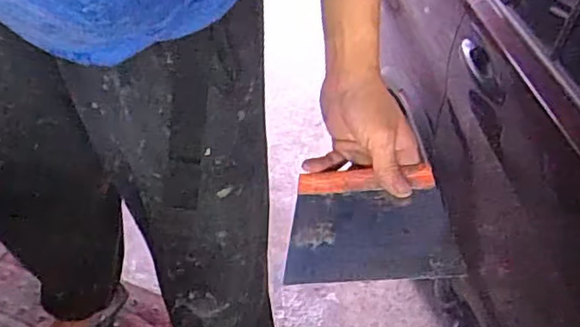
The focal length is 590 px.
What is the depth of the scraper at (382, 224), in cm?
51.4
